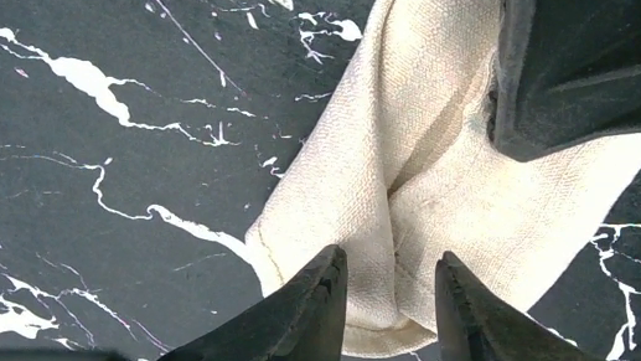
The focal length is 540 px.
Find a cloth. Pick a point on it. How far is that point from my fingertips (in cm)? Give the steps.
Where the fingertips would meet: pixel (388, 256), depth ≈ 14.9 cm
Cloth: pixel (401, 187), depth ≈ 16.3 cm
Ahead = object depth - fingertip depth = 16.3 - 14.9 = 1.4 cm
Right of the fingertips ≈ 0.4 cm
Down from the fingertips ≈ -1.9 cm
Straight-line distance = √(ahead² + right² + down²) = √(1.4² + 0.4² + (-1.9)²) = 2.4 cm
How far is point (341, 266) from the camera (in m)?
0.13
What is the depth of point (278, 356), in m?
0.07
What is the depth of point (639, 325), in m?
0.21
